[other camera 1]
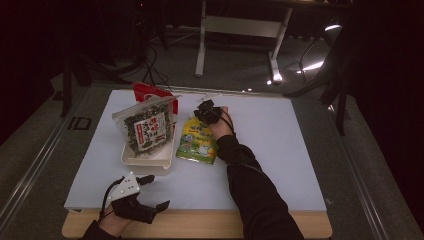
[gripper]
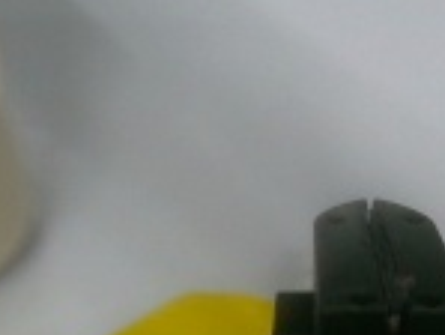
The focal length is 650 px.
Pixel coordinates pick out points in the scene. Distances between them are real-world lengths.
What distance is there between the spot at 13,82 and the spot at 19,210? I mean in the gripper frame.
About 6.6 centimeters, straight-line.
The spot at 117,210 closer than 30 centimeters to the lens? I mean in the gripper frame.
yes
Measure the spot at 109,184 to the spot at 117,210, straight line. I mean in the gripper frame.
About 1.0 centimeters, straight-line.
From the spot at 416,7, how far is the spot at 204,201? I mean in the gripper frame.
Around 10.3 centimeters, point to point.
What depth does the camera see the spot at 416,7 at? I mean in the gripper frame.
Close to 21.7 centimeters.
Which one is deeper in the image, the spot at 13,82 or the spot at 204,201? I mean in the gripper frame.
It's the spot at 13,82.
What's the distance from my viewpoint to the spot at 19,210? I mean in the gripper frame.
About 15.5 centimeters.
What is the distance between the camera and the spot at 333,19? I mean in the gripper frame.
Maybe 21.7 centimeters.
